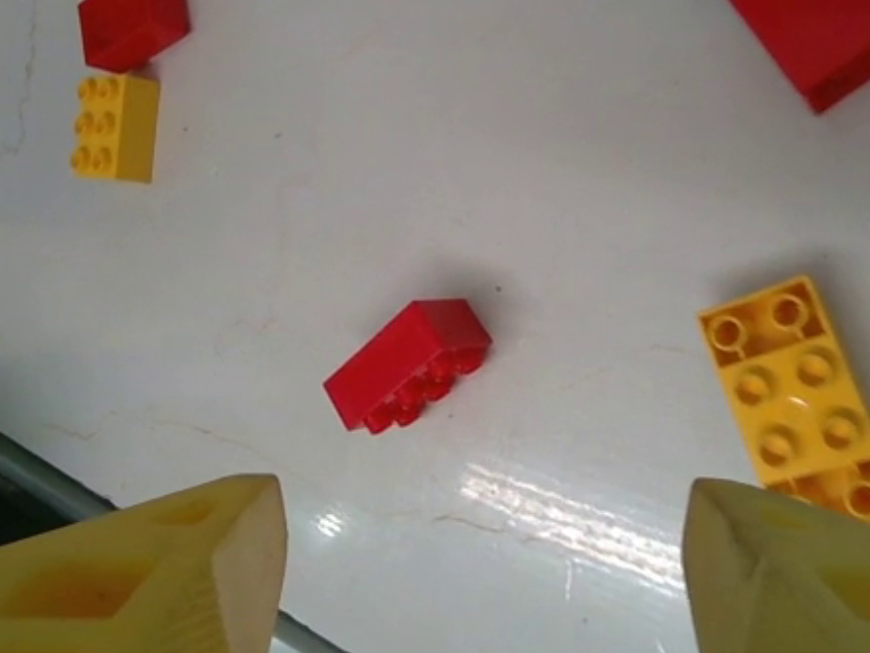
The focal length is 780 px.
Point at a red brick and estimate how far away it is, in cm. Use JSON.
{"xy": [410, 363], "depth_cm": 24.5}
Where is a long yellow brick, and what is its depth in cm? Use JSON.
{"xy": [805, 400], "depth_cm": 19.7}
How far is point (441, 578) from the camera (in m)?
0.271
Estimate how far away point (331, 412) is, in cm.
30.1
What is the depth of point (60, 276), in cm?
39.7
